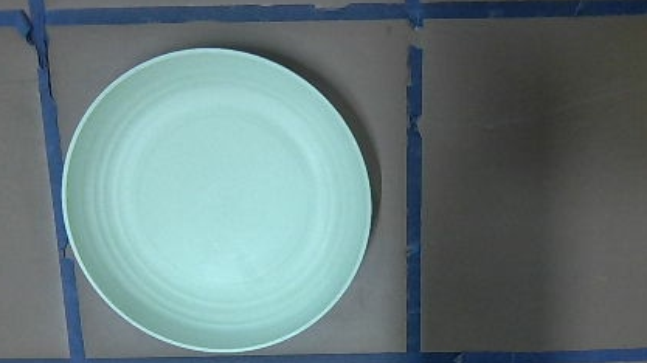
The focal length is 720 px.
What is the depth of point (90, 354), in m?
0.523
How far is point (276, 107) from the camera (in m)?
0.469
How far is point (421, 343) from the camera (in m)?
0.521
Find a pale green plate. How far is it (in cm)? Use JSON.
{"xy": [219, 200], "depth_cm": 48.8}
